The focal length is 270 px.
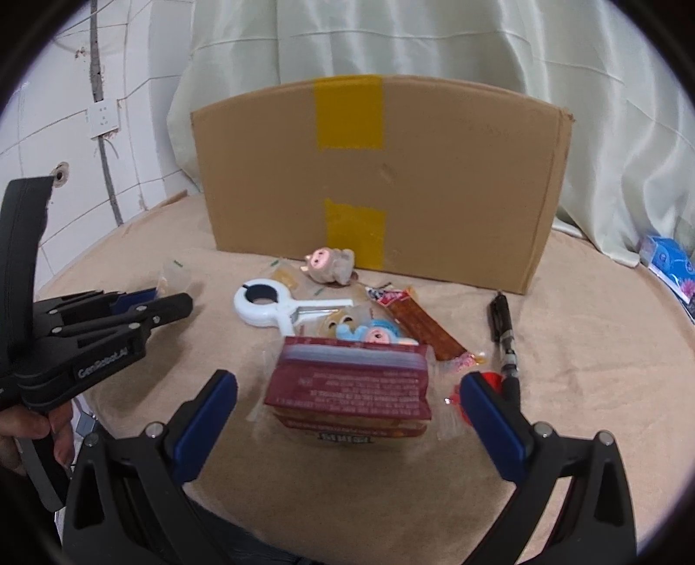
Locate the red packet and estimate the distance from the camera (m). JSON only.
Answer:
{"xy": [347, 386], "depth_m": 0.105}

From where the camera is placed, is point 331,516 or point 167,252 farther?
point 167,252

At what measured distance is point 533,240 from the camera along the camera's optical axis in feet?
0.563

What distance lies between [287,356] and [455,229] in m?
0.154

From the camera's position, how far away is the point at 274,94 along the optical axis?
0.521 ft

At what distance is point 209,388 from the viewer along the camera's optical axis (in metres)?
0.086

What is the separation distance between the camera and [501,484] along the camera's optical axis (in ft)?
0.294

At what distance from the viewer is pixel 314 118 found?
0.166 metres

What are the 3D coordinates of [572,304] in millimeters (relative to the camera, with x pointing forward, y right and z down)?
(191, 217, 9)

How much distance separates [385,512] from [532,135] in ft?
0.773

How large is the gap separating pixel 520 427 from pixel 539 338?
0.443ft

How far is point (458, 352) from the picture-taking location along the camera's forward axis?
155 millimetres

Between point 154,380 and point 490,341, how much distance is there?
0.238m

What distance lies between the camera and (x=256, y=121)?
6.98 inches

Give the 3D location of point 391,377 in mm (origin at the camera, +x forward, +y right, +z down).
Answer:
(107, 18, 35)

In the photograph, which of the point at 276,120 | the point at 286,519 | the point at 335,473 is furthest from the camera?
the point at 276,120

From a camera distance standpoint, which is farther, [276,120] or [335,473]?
[276,120]

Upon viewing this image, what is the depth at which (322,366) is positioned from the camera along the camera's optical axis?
11.3 centimetres
